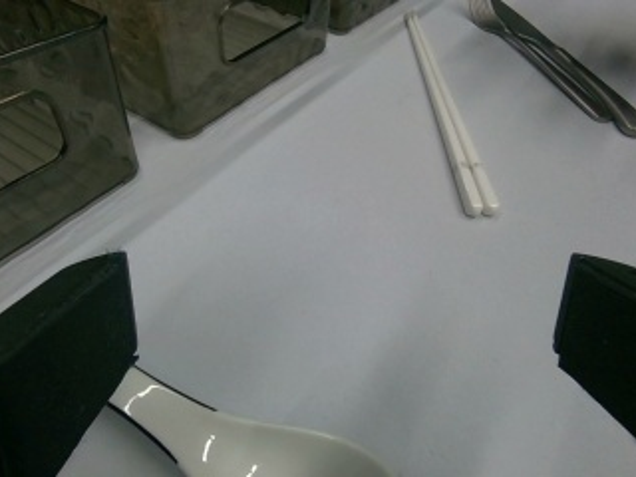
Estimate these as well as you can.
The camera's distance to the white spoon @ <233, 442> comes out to 14.3 centimeters.
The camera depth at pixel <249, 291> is 18.2 centimeters.
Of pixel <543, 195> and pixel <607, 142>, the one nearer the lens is pixel <543, 195>.
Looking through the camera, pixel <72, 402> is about 6.7 centimeters away.
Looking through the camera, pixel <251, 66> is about 25.5 centimeters away.
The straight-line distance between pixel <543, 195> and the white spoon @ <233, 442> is 20.1 centimeters.
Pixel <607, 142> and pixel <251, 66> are 22.8 centimeters apart.
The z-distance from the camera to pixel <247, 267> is 19.0 centimeters.
